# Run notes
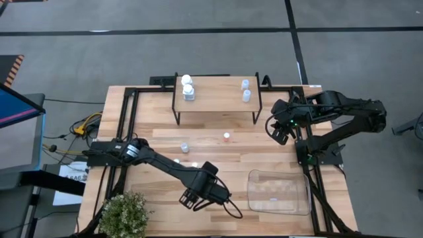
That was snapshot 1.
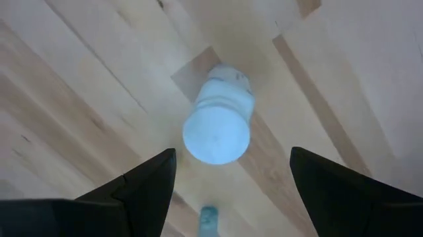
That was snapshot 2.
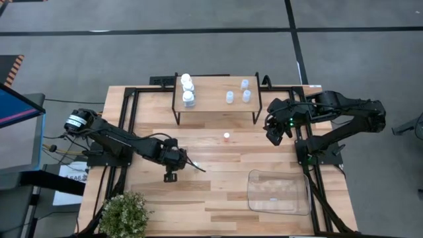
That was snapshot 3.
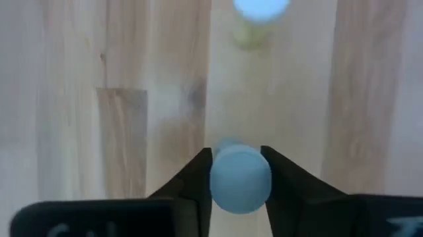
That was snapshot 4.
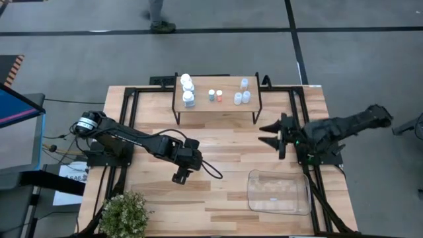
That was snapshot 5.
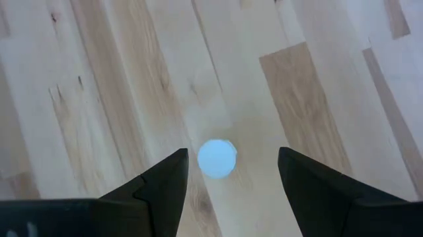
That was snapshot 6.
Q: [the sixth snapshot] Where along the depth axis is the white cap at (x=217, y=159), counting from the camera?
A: 14.6 centimetres from the camera.
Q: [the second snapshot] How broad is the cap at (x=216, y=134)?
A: I'd estimate 3.8 centimetres.
